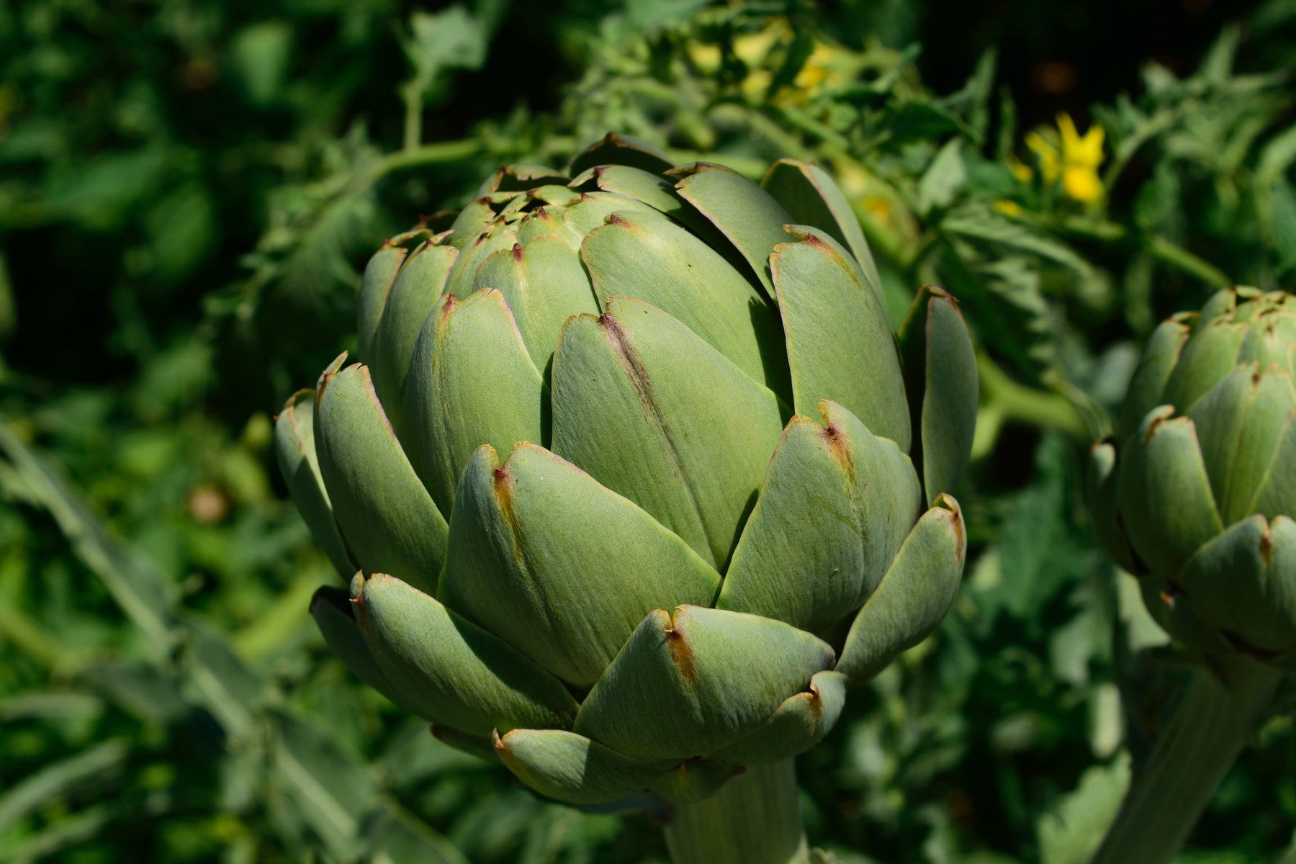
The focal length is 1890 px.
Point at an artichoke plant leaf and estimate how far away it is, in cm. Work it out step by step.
Location: (561, 561)
Edge pixels: (453, 515), (706, 605)
Size in pixels = sqrt((706 - 453)^2 + (605 - 515)^2) = 269 px
Physical size: about 3.7 cm
Depth = focal length * physical size / size in pixels = 1890 * 3.7 / 269 = 26.0 cm
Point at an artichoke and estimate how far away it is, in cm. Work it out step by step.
Location: (634, 471)
Edge pixels: (312, 601), (971, 353)
Size in pixels = sqrt((971 - 312)^2 + (601 - 353)^2) = 704 px
Physical size: about 10.0 cm
Depth = focal length * physical size / size in pixels = 1890 * 10.0 / 704 = 26.8 cm
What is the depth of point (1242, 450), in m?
0.29
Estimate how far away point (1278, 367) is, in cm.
29.4
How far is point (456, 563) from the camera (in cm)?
26.7
